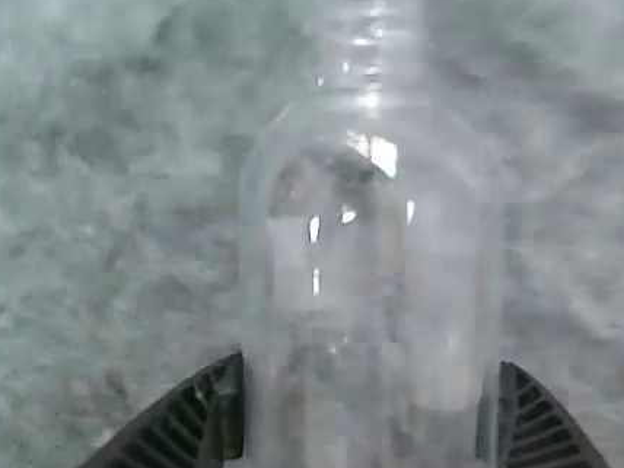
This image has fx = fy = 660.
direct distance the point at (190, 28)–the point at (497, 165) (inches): 2.6
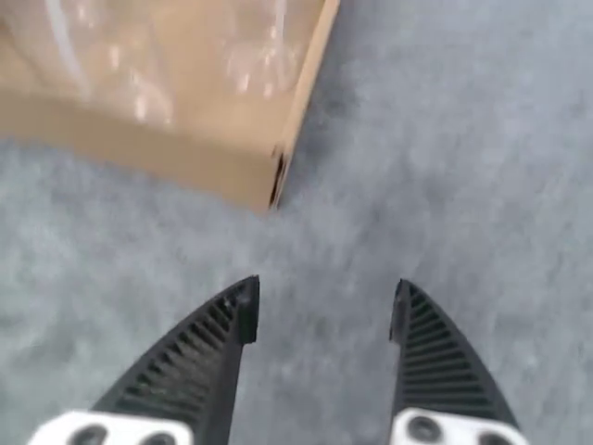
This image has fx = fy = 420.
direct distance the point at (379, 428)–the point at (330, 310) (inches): 1.7
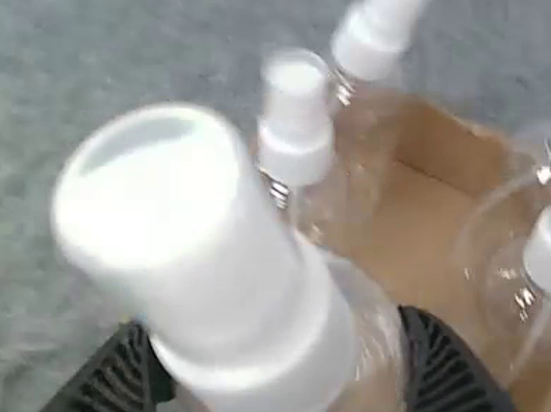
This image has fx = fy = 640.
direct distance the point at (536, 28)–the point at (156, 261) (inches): 14.8
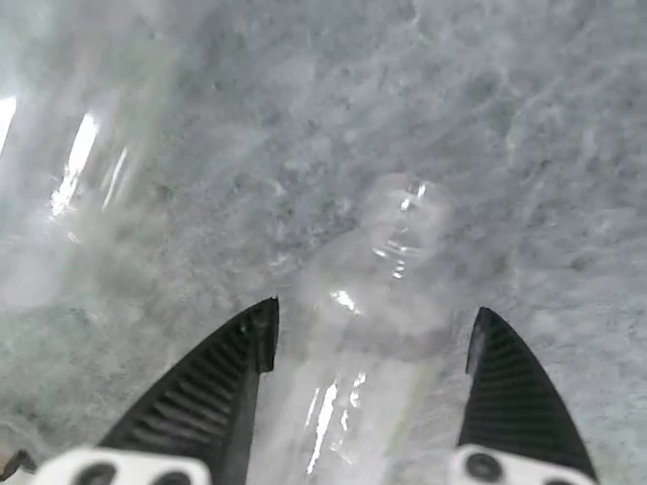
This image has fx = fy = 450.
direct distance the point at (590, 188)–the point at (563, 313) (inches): 1.5
